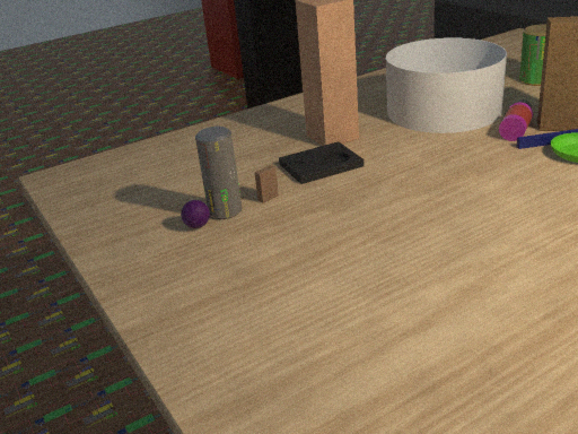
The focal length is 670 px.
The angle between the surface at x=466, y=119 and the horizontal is 89°.
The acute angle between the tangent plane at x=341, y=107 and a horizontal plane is 90°.
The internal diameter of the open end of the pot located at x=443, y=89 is 22.0 cm.
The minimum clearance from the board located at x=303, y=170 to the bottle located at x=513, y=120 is 25.1 cm.
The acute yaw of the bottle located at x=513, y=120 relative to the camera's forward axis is 30°.
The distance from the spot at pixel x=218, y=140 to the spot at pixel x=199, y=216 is 11.5 cm.
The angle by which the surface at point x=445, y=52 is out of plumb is 1°.
